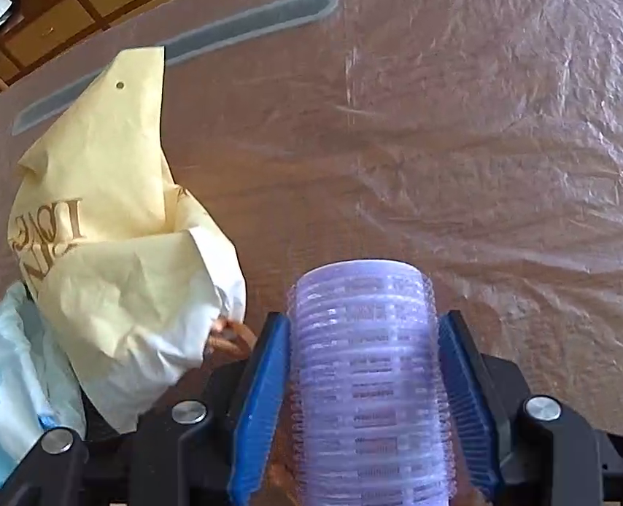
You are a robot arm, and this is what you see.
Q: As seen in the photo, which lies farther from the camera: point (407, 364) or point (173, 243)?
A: Looks like point (173, 243).
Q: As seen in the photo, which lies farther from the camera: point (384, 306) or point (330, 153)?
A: Looks like point (330, 153).
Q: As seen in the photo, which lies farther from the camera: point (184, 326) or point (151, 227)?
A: Looks like point (151, 227).
